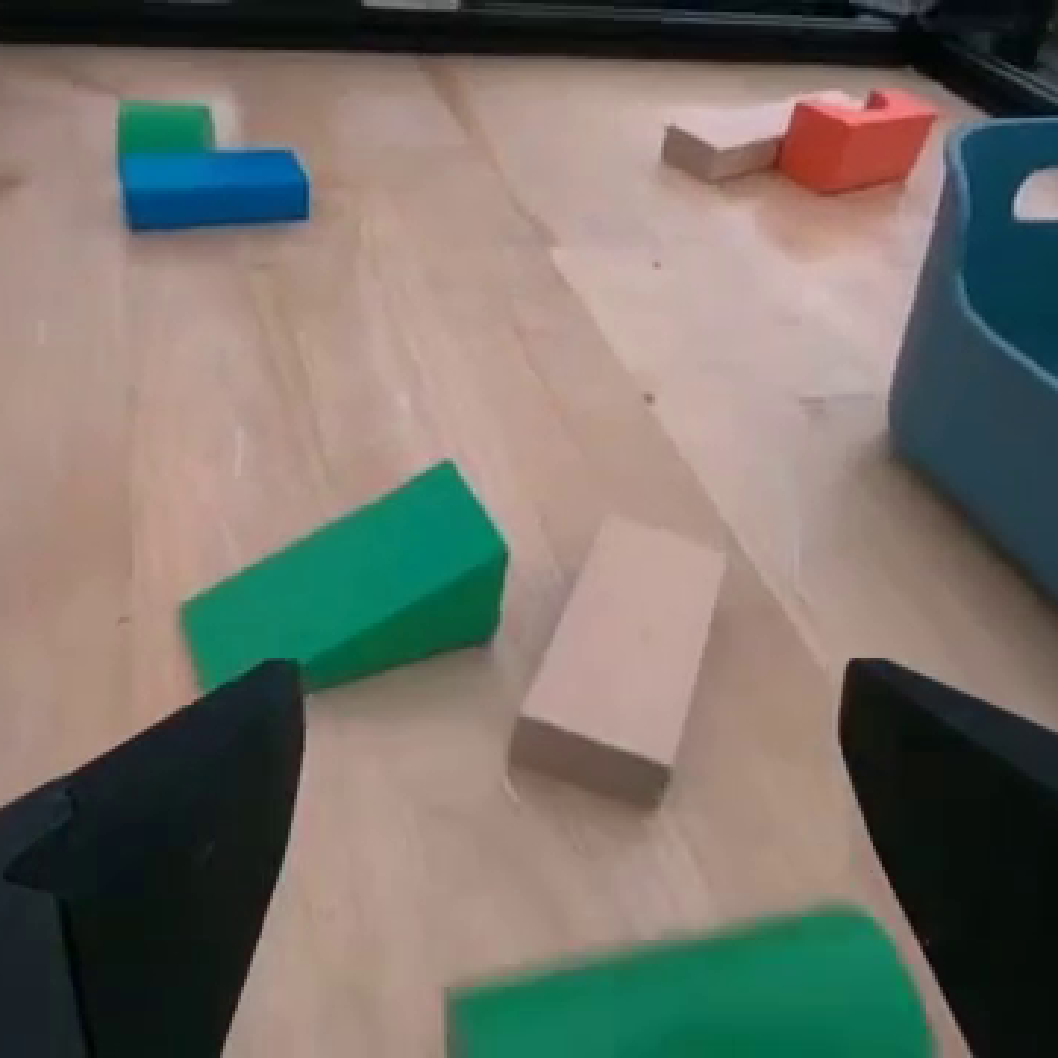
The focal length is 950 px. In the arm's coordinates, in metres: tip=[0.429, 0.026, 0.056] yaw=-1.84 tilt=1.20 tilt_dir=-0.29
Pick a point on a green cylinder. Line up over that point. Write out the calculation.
Green cylinder: at (692, 994)
Where the gripper would land: (519, 945)
Offset right in the image ≈ 0.020 m
Offset up in the image ≈ -0.017 m
Image right, in the arm's axes = (cos(yaw), sin(yaw)) = (cos(-1.84), sin(-1.84)) = (-0.266, -0.964)
Image up, in the arm's axes = (-sin(yaw), cos(yaw)) = (0.964, -0.266)
Move = offset right · image right + offset up · image up = 0.020 · (-0.266, -0.964) + (-0.017) · (0.964, -0.266) = (-0.022, -0.015) m
New position = tip + move = (0.429, 0.026) + (-0.022, -0.015) = (0.407, 0.011) m
Length of the move = √((-0.022)² + (-0.015)²) = 0.027 m
Already lined up (within 0.02 m)? 0.027 ≥ 0.02, so no
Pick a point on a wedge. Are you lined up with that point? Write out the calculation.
Wedge: at (342, 615)
Where the gripper would land: (519, 945)
Offset right in the image ≈ -0.034 m
Offset up in the image ≈ 0.056 m
Image right, in the arm's axes = (cos(yaw), sin(yaw)) = (cos(-1.84), sin(-1.84)) = (-0.266, -0.964)
Image up, in the arm's axes = (-sin(yaw), cos(yaw)) = (0.964, -0.266)
Move = offset right · image right + offset up · image up = -0.034 · (-0.266, -0.964) + 0.056 · (0.964, -0.266) = (0.063, 0.018) m
New position = tip + move = (0.429, 0.026) + (0.063, 0.018) = (0.492, 0.044) m
Length of the move = √(0.063² + 0.018²) = 0.066 m
Lined up (within 0.02 m)? 0.066 ≥ 0.02, so no
